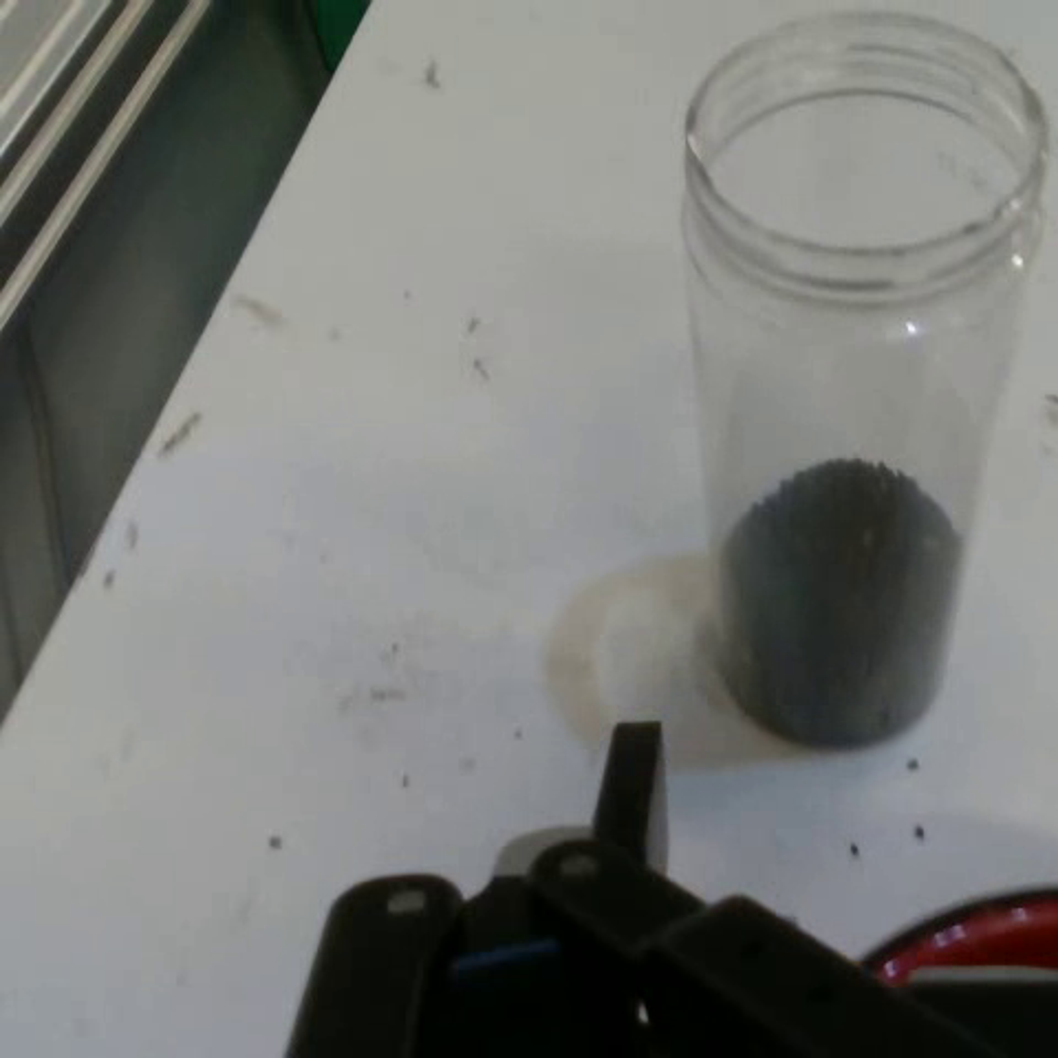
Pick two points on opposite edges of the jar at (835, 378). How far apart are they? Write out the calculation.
Physical size ≈ 5.8 cm
Edge pixels: (697, 375), (1001, 383)
Size in the image = √((1001 − 697)² + (383 − 375)²) = 304 px
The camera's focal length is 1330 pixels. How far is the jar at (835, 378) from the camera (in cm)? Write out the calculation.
Depth = focal length × physical size / size in the image = 1330 × 5.8 / 304 = 25.4 cm
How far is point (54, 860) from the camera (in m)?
0.355
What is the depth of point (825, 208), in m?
0.267
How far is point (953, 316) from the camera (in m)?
0.224
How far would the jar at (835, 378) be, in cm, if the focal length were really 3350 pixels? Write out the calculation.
Depth = focal length × physical size / size in the image = 3350 × 5.8 / 304 = 63.9 cm
